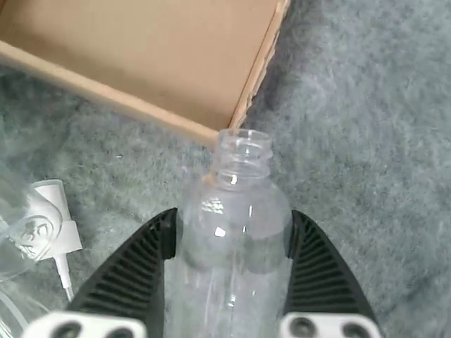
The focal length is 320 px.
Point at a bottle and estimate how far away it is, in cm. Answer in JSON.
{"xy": [234, 222], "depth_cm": 11.6}
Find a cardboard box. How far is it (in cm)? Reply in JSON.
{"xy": [182, 63], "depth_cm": 19.0}
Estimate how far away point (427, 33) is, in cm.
19.9
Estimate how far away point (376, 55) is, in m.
0.197
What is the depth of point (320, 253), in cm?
10.5
